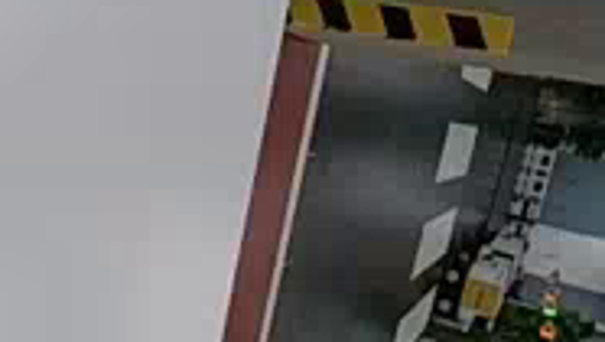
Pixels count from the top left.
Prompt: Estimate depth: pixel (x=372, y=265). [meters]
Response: 4.99 metres

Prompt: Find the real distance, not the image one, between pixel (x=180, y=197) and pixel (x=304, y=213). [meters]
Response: 2.93 metres

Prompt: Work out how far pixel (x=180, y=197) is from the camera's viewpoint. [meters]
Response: 0.47 metres

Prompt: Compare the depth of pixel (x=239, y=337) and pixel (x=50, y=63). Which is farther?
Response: Pixel (x=239, y=337)

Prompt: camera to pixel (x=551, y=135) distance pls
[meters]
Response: 12.90 metres

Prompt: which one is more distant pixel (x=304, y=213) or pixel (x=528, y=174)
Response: Pixel (x=528, y=174)

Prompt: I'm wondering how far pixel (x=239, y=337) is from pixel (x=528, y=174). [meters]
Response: 10.57 metres

